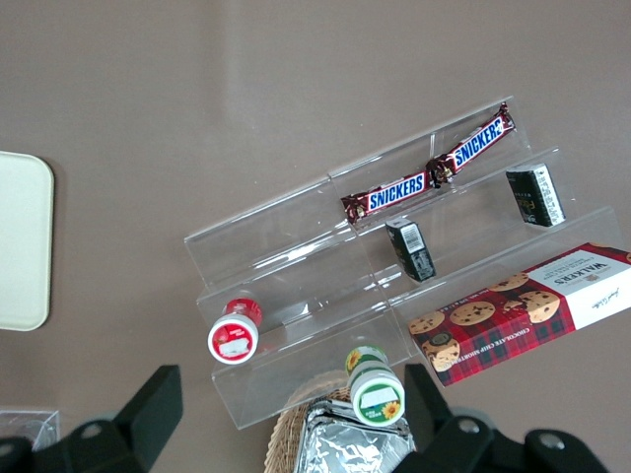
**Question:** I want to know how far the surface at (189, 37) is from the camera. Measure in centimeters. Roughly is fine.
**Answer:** Approximately 54 centimetres

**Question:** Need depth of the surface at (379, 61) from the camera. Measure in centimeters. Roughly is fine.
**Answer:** Approximately 56 centimetres

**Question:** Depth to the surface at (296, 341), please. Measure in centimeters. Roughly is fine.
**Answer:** Approximately 50 centimetres

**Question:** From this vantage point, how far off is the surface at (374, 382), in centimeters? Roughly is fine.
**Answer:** Approximately 34 centimetres

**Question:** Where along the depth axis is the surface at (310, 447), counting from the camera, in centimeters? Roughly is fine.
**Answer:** Approximately 53 centimetres

